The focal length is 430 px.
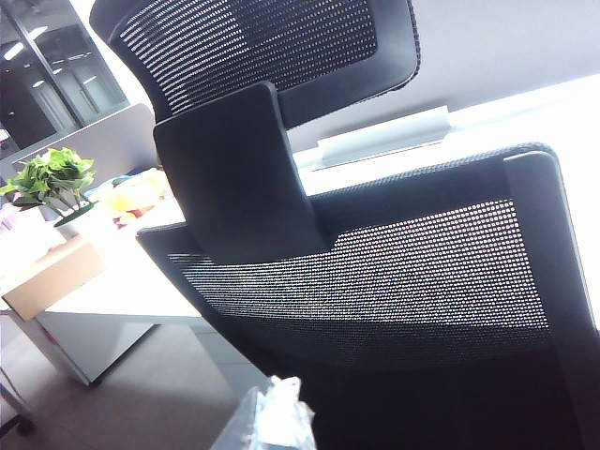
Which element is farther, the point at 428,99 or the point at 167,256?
the point at 428,99

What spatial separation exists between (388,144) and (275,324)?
2.386ft

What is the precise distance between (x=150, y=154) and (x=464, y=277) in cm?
178.3

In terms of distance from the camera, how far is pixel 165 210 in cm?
142.7

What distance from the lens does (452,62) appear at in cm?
102.7

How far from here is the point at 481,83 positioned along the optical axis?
3.377 ft

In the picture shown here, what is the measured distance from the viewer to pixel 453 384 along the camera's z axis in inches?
19.06

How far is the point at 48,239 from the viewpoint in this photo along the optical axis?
1.336 meters

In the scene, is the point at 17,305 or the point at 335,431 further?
the point at 17,305

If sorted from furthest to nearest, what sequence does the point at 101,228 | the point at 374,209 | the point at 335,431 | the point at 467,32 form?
the point at 101,228
the point at 467,32
the point at 335,431
the point at 374,209

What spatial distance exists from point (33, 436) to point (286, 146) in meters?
2.205

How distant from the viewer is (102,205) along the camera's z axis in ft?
4.393

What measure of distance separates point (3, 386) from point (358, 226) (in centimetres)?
240.7

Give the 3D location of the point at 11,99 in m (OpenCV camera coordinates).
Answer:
(-2.442, -1.030, 3.550)

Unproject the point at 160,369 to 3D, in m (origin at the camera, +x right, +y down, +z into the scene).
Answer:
(-0.655, 0.662, 1.940)

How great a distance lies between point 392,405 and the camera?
0.563m

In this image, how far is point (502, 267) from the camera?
34.2cm

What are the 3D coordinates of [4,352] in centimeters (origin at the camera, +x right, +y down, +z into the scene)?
(-197.0, 84.0, 278.9)

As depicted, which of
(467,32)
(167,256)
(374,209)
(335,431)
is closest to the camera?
(374,209)

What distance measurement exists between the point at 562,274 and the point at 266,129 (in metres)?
0.248

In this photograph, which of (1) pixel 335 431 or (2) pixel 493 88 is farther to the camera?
(2) pixel 493 88

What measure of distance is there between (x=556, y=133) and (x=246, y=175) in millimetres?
711

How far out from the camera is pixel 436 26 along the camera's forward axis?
994 millimetres
